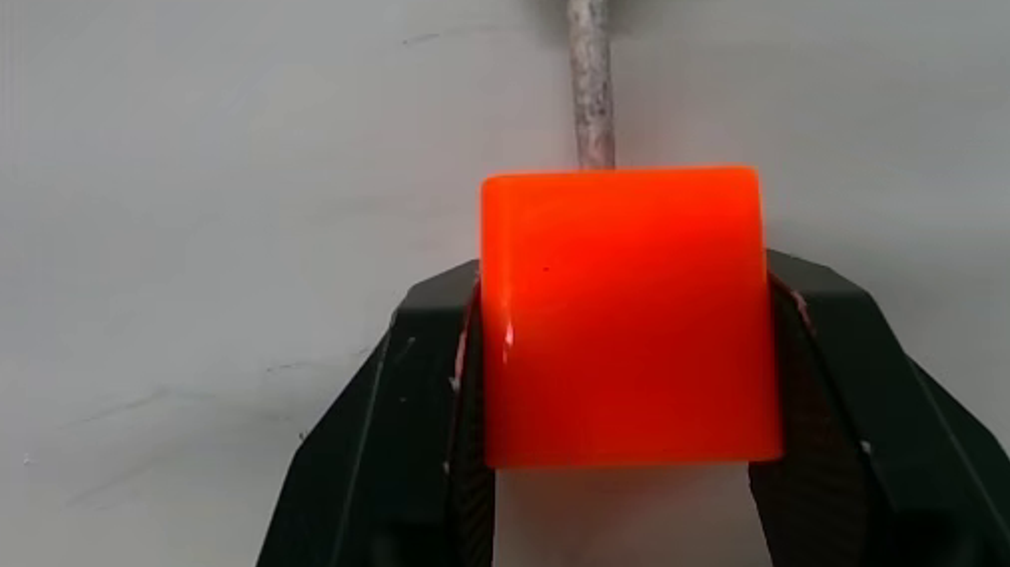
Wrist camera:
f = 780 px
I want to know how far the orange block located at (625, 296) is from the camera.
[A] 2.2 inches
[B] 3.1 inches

B

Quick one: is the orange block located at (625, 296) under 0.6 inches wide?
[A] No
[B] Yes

A

